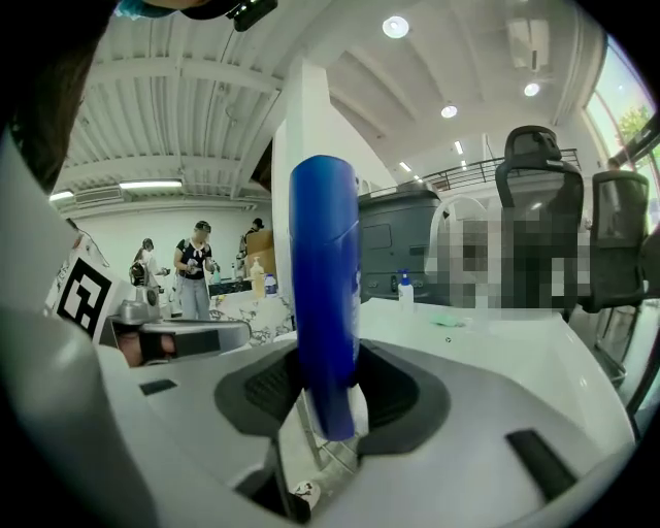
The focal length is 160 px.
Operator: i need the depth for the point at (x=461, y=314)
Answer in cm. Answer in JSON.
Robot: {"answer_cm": 41.2}
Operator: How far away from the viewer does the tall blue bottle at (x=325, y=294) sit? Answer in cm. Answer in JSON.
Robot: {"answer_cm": 6.6}
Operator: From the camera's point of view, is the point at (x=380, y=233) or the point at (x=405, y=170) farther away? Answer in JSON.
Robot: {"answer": "point at (x=405, y=170)"}
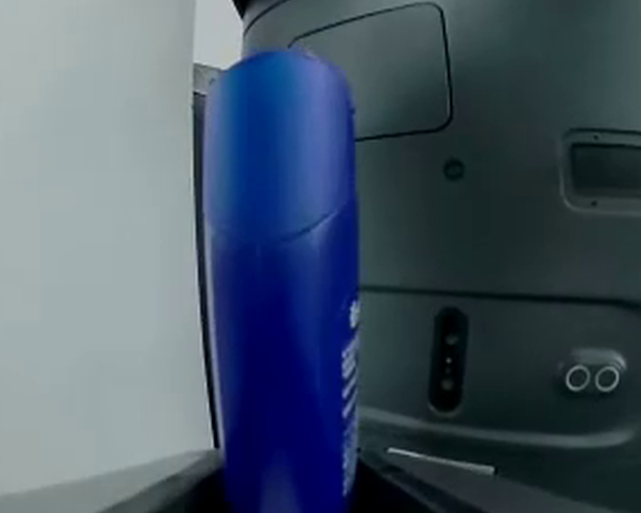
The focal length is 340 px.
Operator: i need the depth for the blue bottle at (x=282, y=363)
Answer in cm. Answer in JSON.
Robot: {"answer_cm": 6.1}
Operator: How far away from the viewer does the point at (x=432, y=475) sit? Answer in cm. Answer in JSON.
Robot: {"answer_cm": 7.1}
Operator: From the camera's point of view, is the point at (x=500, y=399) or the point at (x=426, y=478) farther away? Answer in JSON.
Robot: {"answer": "point at (x=500, y=399)"}
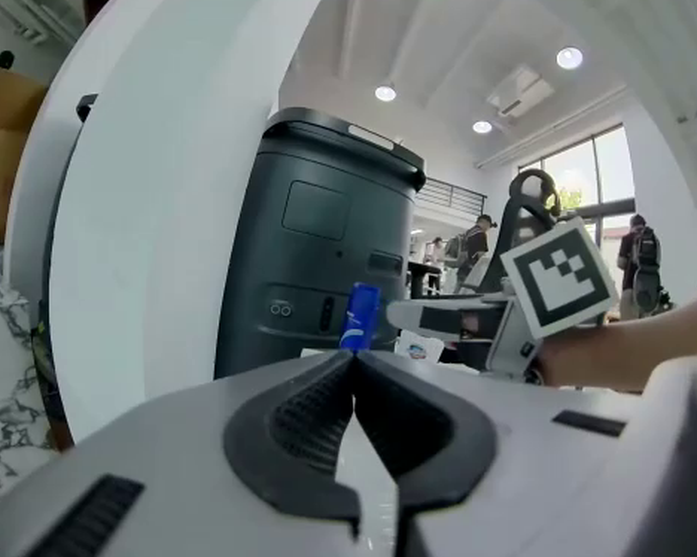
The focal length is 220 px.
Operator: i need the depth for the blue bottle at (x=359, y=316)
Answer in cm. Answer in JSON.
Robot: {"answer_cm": 36.4}
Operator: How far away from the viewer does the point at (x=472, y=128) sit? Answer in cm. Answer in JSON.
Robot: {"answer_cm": 505.3}
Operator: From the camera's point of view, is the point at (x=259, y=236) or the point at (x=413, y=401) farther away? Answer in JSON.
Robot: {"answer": "point at (x=259, y=236)"}
